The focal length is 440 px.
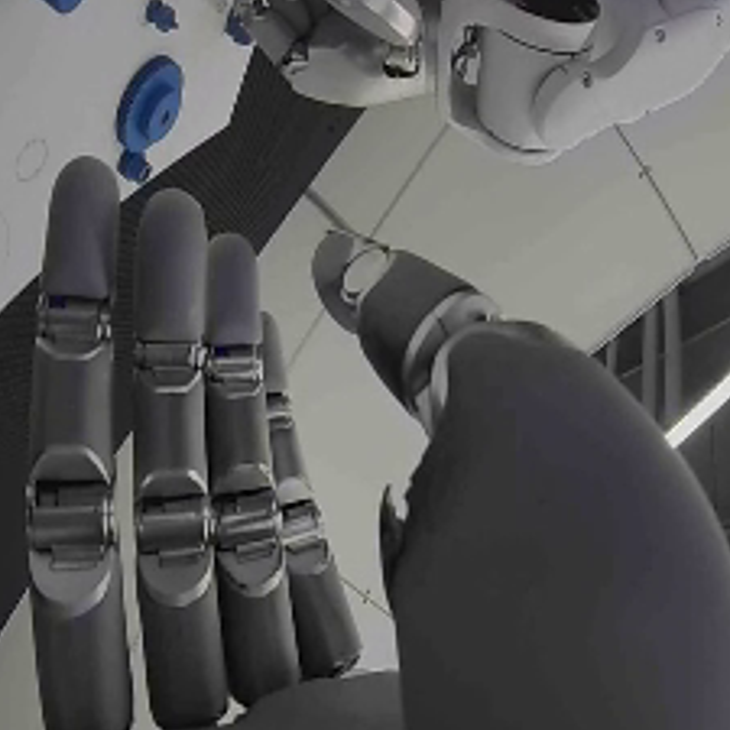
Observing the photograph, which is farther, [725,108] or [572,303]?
[572,303]

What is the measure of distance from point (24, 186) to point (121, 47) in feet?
0.29

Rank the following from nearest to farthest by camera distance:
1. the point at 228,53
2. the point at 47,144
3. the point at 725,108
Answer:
the point at 47,144
the point at 228,53
the point at 725,108

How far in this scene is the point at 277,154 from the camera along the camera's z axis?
73.7cm

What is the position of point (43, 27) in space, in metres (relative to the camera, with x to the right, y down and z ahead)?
(-0.154, -0.135, 0.158)

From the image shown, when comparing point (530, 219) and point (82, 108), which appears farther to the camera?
point (530, 219)

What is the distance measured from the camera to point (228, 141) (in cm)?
50.2

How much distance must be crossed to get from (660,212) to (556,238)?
1.321ft

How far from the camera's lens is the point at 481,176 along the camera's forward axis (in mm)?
1628

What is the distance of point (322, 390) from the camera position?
184.3 cm

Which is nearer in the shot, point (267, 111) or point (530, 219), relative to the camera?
point (267, 111)

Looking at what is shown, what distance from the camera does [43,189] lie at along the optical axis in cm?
23.1

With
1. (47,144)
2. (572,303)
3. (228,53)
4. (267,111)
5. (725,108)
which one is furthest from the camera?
(572,303)

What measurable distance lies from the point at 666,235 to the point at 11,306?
1787mm

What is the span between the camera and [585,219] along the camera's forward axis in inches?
58.82

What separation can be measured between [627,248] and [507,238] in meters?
0.47

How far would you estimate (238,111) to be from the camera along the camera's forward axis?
47.0cm

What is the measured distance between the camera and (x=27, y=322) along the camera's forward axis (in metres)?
0.30

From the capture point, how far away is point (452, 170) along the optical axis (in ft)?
5.48

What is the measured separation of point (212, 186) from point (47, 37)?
390mm

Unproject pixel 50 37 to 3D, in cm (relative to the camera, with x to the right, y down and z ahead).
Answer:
(-15.6, -13.6, 16.6)

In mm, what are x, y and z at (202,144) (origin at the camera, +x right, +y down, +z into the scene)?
(-174, -194, 439)

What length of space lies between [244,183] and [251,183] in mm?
33
